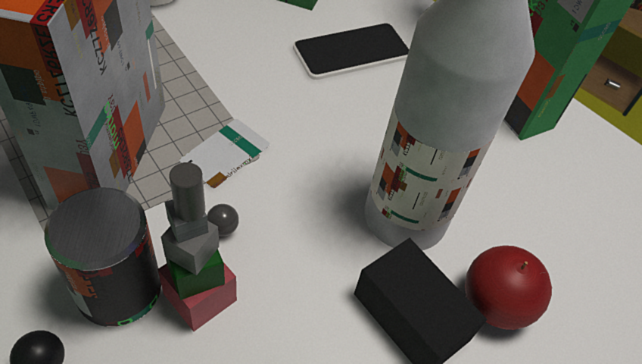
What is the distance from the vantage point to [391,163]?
0.515m

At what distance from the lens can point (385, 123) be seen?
691 mm

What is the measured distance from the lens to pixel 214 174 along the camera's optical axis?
61.9 centimetres

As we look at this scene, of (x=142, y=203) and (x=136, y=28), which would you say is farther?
(x=142, y=203)

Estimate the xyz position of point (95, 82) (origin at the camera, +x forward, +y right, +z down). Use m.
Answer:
(0.474, -0.181, -0.080)

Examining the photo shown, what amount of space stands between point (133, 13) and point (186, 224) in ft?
0.713

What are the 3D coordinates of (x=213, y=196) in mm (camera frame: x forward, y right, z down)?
(605, -110, 14)

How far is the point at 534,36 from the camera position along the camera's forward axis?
62.6cm

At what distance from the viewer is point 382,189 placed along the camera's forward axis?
0.545 metres

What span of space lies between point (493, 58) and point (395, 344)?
0.268 metres

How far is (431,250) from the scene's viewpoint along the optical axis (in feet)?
1.944

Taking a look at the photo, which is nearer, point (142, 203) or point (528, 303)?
point (528, 303)

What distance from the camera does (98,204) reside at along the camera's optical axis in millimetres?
456

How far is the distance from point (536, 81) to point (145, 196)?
1.416 feet

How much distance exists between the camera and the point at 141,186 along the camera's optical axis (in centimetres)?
60.1

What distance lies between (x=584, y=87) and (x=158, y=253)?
2.014m

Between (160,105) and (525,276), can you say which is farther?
(160,105)
